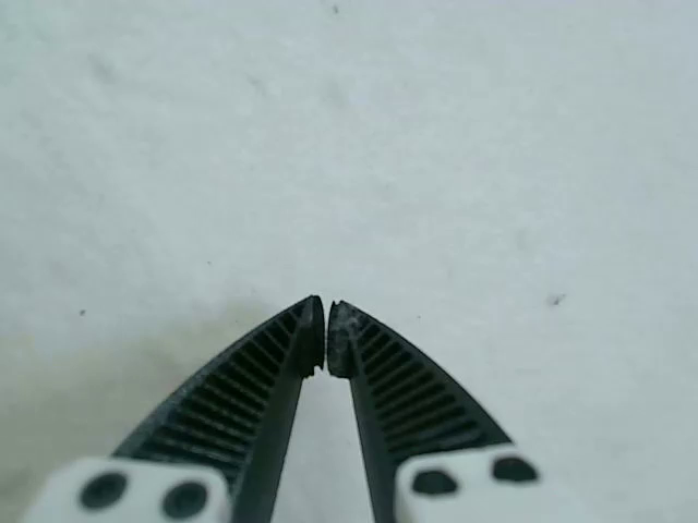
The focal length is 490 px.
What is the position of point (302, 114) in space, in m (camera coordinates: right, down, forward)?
(-0.013, -0.046, 0.163)

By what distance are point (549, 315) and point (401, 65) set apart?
10.2 centimetres

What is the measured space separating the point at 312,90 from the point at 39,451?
13.6 cm

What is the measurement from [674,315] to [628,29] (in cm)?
11.3

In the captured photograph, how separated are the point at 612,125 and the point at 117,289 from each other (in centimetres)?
18.6

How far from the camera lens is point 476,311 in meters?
0.171

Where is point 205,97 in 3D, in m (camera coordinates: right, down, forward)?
(-0.043, -0.049, 0.156)

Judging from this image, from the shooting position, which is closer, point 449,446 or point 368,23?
point 449,446

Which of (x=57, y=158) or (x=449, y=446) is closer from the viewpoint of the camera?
(x=449, y=446)

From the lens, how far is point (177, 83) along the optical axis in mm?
158

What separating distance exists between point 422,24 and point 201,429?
0.500 feet

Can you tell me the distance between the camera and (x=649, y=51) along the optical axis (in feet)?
0.647

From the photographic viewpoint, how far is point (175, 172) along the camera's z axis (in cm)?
15.2

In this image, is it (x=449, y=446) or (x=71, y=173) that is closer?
(x=449, y=446)

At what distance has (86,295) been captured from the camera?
14.8cm

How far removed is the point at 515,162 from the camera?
179 mm

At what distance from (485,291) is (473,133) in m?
0.056

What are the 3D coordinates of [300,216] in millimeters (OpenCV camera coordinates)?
(-14, -12, 159)

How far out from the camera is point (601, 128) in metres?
0.189

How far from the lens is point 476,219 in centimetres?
17.4

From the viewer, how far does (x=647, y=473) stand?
0.598 ft
